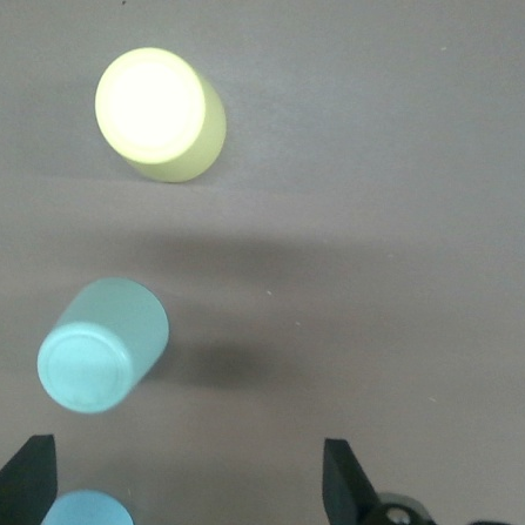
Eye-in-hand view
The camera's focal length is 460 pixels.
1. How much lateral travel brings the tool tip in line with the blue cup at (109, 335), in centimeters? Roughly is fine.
left 5 centimeters
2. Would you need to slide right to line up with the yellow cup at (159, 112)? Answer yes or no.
no
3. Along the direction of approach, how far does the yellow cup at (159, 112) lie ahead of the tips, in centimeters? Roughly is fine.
8 centimeters
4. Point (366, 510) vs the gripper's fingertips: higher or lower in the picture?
lower
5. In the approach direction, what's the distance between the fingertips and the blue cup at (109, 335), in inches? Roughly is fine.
4 inches
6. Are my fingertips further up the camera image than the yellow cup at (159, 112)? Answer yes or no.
no
